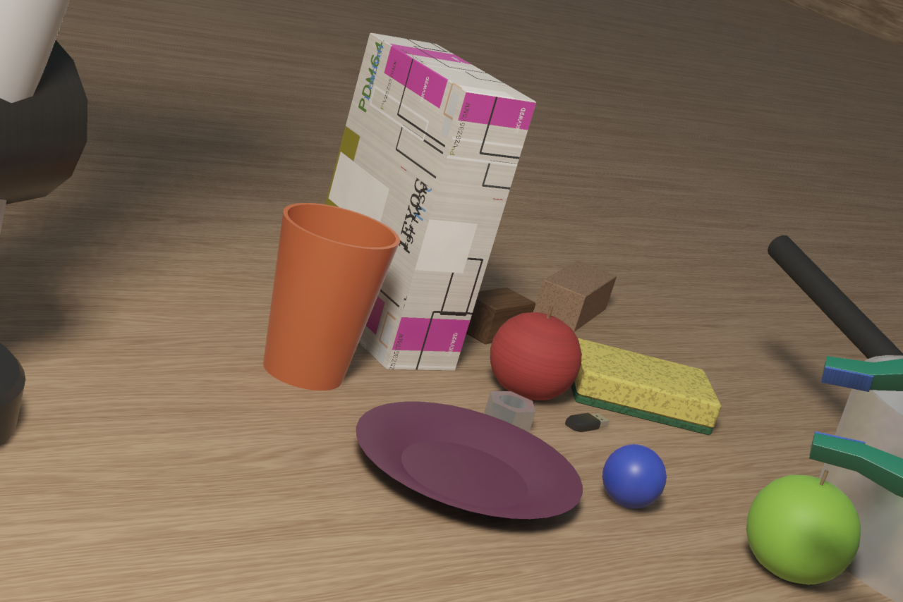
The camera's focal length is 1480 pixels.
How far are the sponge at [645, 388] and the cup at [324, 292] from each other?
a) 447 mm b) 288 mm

b) 288 mm

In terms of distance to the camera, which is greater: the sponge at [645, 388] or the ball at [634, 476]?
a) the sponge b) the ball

a) the sponge

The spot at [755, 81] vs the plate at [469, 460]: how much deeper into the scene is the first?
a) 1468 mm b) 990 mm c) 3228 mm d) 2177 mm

d) 2177 mm

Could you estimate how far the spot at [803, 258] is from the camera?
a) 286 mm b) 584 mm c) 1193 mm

c) 1193 mm

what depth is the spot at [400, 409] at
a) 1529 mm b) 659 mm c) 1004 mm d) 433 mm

c) 1004 mm

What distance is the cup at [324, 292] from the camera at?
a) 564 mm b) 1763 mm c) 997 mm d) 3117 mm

c) 997 mm

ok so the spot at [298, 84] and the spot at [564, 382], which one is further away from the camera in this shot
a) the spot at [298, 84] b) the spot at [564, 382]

a) the spot at [298, 84]

